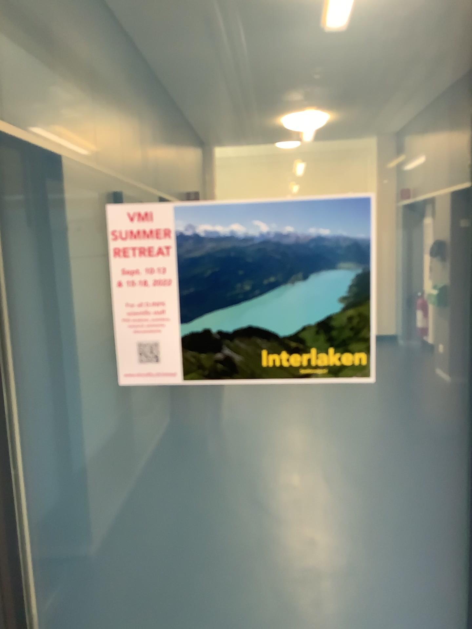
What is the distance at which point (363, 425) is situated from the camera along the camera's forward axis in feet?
14.7

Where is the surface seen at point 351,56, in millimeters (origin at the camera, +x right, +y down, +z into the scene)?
(970, -2090, 4324)

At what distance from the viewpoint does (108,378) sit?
3.06 metres

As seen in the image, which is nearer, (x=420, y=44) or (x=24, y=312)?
(x=24, y=312)

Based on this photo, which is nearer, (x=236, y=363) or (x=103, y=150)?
(x=236, y=363)

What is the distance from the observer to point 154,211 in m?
0.84

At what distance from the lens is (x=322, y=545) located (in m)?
2.78

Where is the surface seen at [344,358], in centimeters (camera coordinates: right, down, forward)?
(17, 8, 82)

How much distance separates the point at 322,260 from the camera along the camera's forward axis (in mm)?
809

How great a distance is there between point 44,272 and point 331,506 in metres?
2.16

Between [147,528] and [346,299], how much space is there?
8.64ft

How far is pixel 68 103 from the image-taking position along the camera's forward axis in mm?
2611

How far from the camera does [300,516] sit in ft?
10.1

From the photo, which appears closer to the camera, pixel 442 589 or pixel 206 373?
pixel 206 373

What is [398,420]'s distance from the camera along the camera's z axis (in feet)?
14.8

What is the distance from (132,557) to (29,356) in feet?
3.89

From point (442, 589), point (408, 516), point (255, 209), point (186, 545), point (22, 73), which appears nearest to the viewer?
point (255, 209)

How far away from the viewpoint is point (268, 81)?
4.88 metres

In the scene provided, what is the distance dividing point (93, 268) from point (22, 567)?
225 cm

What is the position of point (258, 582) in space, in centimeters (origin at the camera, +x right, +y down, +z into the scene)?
(11, 132, 250)

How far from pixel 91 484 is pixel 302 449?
1.80 metres

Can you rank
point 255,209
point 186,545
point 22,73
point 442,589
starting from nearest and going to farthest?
point 255,209 < point 22,73 < point 442,589 < point 186,545

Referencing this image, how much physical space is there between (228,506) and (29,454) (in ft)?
4.05
